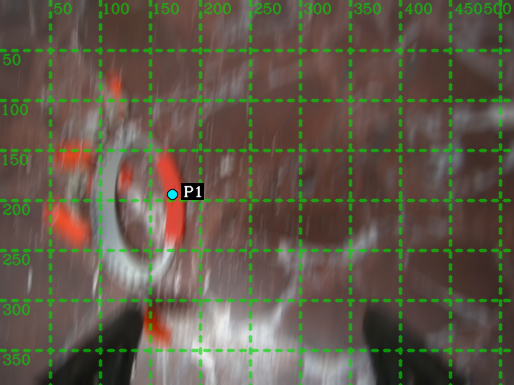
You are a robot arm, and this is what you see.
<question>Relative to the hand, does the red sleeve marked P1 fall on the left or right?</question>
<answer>left</answer>
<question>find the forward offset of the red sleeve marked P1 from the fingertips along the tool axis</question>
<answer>128 millimeters</answer>
